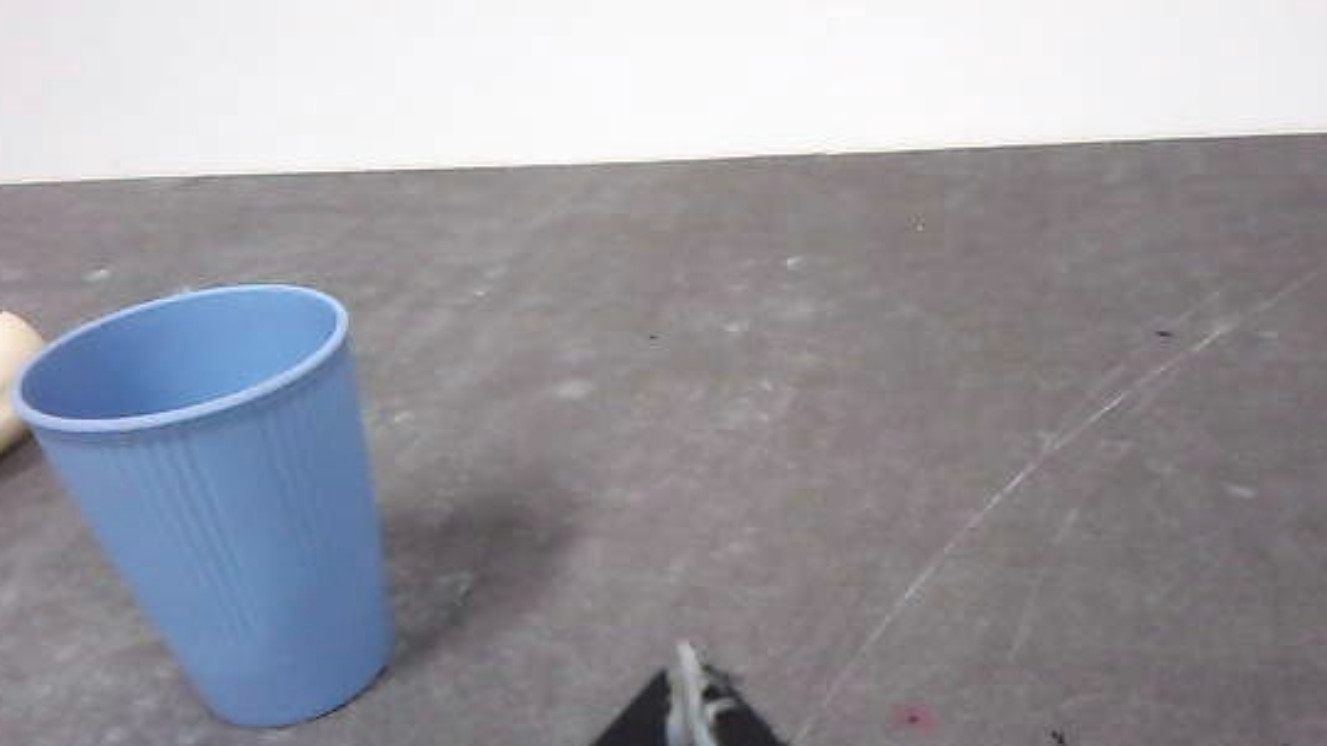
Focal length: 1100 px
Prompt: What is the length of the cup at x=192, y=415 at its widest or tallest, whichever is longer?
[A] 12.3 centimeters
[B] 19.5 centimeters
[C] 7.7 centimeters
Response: [A] 12.3 centimeters

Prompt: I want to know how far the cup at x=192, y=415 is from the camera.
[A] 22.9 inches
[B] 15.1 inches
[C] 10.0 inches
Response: [C] 10.0 inches

